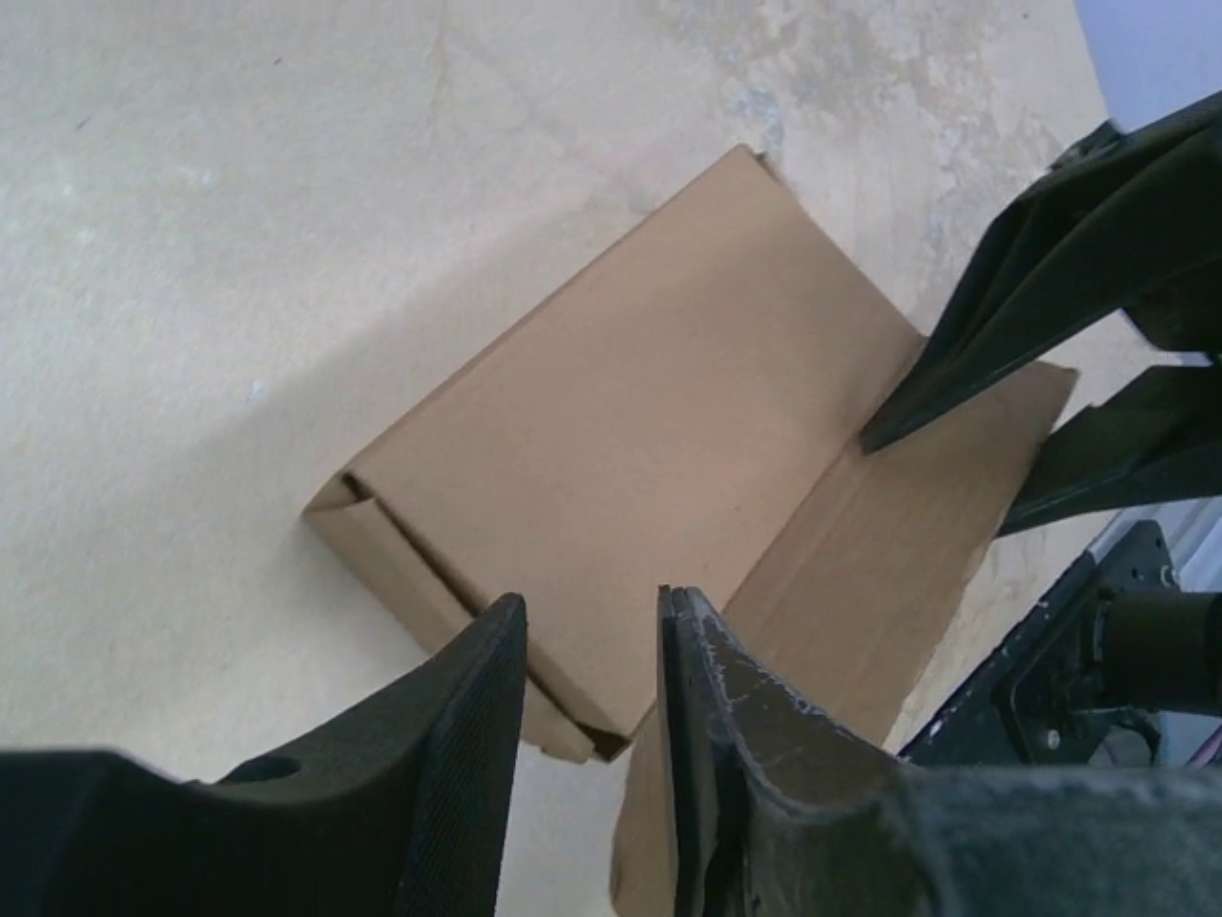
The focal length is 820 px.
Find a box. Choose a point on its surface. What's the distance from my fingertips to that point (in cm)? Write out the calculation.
Where the fingertips would meet: pixel (602, 601), depth ≈ 14.8 cm
Box: pixel (631, 459), depth ≈ 21.8 cm
Forward = object depth − fingertip depth = 21.8 − 14.8 = 7.0 cm
Right of the fingertips ≈ 0.4 cm
Down from the fingertips ≈ -2.6 cm
Straight-line distance = √(forward² + right² + down²) = √(7.0² + 0.4² + (-2.6)²) = 7.5 cm
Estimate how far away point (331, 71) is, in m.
0.244
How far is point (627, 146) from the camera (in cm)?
30.8
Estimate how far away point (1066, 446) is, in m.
0.218
